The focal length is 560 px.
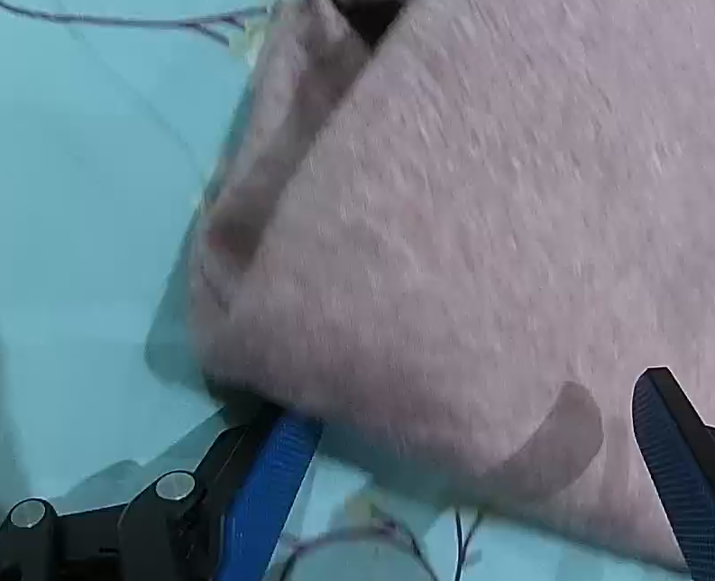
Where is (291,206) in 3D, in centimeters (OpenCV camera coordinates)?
(-1.3, -1.6, 10.4)

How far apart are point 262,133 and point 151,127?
2.6 cm

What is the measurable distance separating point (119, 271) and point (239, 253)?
0.026 metres

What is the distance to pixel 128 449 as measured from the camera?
4.12 inches

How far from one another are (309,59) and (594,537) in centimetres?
15.7

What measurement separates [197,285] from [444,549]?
9.2 centimetres

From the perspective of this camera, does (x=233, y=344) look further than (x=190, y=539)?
Yes

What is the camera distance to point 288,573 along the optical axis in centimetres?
12.1

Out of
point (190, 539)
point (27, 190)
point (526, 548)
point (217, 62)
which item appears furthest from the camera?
point (526, 548)

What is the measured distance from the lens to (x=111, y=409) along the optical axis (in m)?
0.105

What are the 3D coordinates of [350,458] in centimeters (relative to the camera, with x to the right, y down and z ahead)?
(-0.3, 4.1, 13.1)

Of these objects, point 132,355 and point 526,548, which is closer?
point 132,355

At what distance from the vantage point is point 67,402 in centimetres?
10.1

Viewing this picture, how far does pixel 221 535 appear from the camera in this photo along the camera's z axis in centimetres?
7.6

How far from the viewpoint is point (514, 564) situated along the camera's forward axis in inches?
5.69

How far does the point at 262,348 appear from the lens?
103 millimetres

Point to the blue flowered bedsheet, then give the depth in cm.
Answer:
(39,75), 10.5 cm

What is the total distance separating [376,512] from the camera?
0.132m

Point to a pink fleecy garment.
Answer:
(580, 183)
